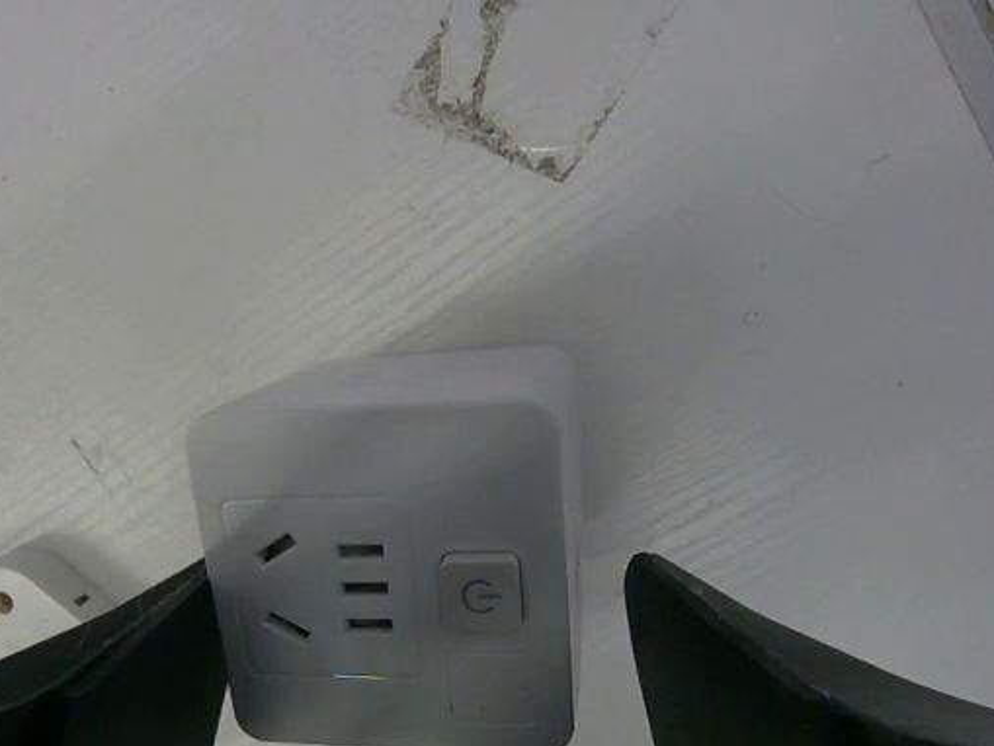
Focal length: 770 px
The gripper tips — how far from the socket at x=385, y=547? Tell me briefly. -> The socket at x=385, y=547 sits 3.2 centimetres from the gripper's fingertips.
